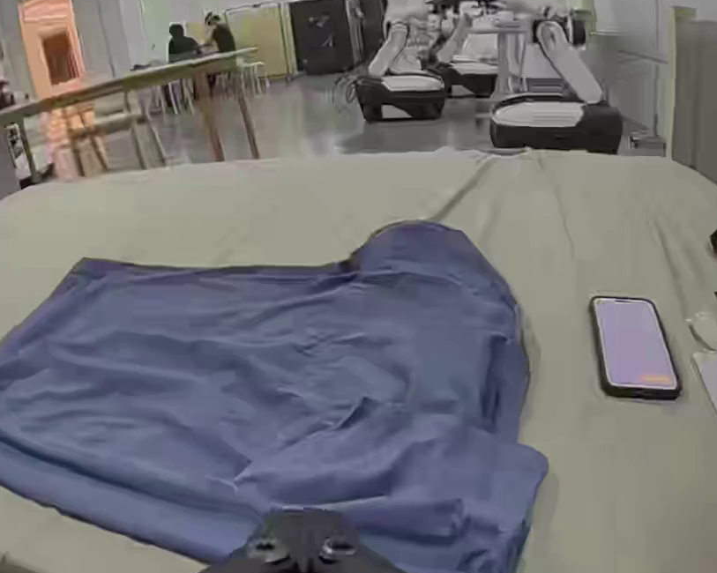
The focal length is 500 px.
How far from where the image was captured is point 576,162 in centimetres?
105.2

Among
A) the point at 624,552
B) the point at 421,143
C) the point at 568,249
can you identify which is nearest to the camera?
the point at 624,552

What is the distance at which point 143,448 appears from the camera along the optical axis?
38.4 centimetres

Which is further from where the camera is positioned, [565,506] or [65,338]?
[65,338]

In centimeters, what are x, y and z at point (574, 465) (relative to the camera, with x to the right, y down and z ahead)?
(17.3, 13.8, 35.7)

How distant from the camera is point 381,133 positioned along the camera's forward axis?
3.67 m

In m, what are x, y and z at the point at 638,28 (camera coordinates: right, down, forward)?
(1.943, -1.749, 2.818)

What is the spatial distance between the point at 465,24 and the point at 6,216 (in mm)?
4510

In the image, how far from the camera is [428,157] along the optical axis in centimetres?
115.9

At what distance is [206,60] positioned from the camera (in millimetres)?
1943

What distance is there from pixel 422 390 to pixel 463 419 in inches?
1.86

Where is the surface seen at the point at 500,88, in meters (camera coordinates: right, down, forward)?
(1.400, -1.907, 4.519)

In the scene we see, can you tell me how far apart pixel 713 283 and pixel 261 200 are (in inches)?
31.20

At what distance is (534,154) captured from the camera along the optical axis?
114.7 cm

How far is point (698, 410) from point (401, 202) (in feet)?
1.99

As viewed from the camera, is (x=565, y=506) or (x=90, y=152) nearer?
(x=565, y=506)

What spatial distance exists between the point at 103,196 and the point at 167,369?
0.91m

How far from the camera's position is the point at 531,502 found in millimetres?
316

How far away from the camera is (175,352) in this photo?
0.51 metres

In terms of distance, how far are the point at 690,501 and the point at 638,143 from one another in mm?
3220

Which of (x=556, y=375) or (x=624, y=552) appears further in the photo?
(x=556, y=375)

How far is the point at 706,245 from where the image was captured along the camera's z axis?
25.39 inches

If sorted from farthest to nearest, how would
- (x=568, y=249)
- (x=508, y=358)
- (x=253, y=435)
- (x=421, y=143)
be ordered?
(x=421, y=143), (x=568, y=249), (x=508, y=358), (x=253, y=435)
